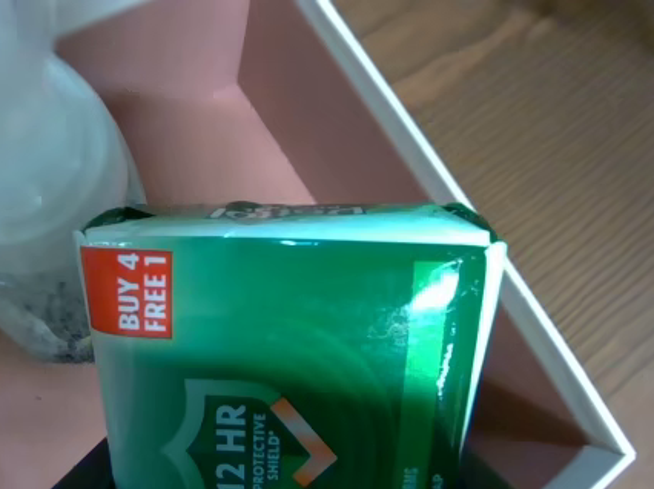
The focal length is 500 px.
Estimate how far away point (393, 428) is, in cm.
6.4
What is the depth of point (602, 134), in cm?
26.0
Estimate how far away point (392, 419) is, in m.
0.064
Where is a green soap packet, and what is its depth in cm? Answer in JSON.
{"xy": [290, 319], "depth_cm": 6.1}
